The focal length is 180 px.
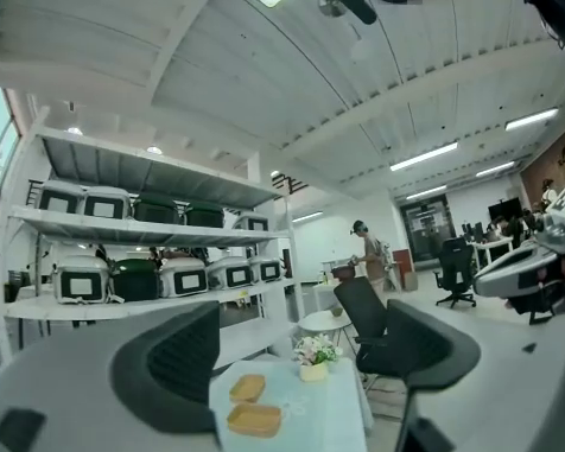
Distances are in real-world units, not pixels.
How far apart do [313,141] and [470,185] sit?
5704mm

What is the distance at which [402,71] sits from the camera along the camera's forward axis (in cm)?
121.4

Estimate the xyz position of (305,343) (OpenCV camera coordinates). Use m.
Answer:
(0.085, 0.494, 0.670)

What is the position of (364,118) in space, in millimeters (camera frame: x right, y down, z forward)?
(967, -1307, 1781)

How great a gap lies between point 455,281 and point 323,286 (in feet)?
6.330

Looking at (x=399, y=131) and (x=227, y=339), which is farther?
(x=399, y=131)

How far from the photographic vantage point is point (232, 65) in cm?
125.5

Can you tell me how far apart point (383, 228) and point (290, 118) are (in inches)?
151.47

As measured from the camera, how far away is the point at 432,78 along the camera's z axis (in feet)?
3.712

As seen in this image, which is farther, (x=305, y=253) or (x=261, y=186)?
(x=305, y=253)

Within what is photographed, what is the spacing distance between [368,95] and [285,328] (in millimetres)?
2598

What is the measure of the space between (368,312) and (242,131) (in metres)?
2.409

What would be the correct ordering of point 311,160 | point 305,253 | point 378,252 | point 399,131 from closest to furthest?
point 399,131, point 378,252, point 311,160, point 305,253

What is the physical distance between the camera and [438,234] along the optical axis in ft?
14.370

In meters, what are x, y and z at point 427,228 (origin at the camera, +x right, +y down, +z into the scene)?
(4.636, 0.127, 4.620)

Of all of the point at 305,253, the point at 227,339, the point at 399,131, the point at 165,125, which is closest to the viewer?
the point at 227,339

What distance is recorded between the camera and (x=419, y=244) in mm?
4758

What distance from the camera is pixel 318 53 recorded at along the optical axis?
1162mm

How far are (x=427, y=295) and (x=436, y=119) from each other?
326.1cm

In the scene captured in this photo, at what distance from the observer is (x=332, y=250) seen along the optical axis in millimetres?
5170

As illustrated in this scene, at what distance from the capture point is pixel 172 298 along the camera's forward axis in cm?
99.0

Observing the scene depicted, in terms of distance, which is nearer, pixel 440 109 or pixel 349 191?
pixel 440 109

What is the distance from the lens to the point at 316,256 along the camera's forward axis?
17.963 feet
